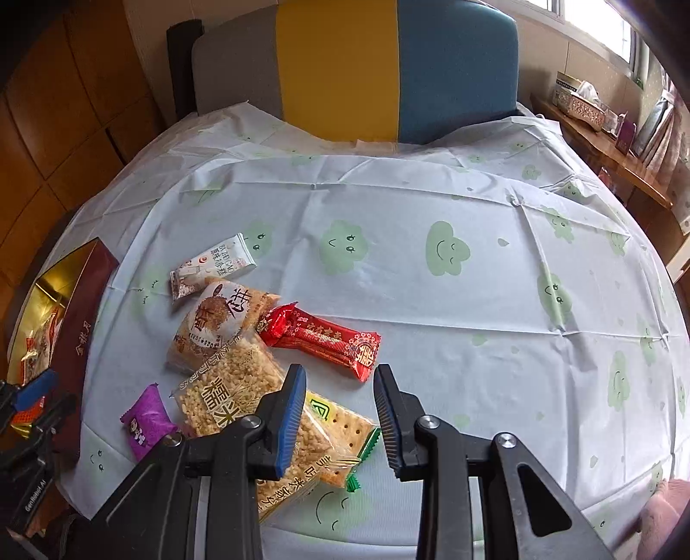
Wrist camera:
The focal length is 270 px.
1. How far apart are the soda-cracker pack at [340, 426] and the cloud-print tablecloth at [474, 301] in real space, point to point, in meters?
Around 0.148 m, point to point.
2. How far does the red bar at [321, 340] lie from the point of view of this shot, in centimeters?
It's about 18.2 cm away.
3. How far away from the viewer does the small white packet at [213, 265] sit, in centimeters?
About 22.8 cm.
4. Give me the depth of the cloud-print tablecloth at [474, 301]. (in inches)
Roughly 8.1 in.
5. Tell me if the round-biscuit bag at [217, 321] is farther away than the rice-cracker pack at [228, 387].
yep
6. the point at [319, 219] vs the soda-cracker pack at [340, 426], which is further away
It's the point at [319, 219].
